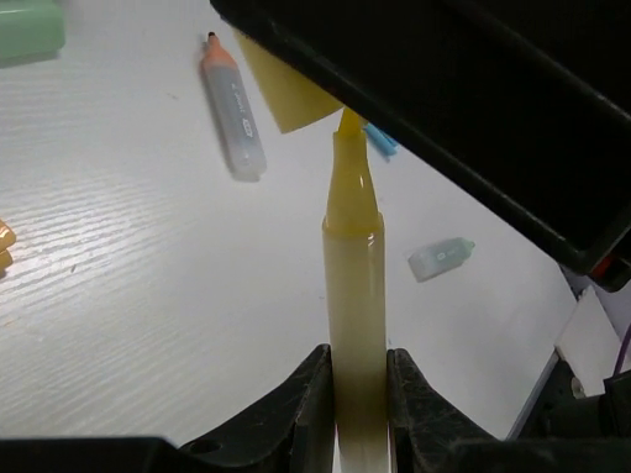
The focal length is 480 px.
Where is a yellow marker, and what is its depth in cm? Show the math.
Position in the image: (355, 221)
Edges: (328, 303), (385, 301)
Span in the image = √((385 - 328)² + (303 - 301)²) = 57 px
True span ≈ 1.3 cm
Distance from the camera = focal length × true span / span in the image = 480 × 1.3 / 57 = 10.9 cm
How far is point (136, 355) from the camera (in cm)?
23.3
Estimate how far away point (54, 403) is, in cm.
20.3
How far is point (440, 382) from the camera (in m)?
0.393
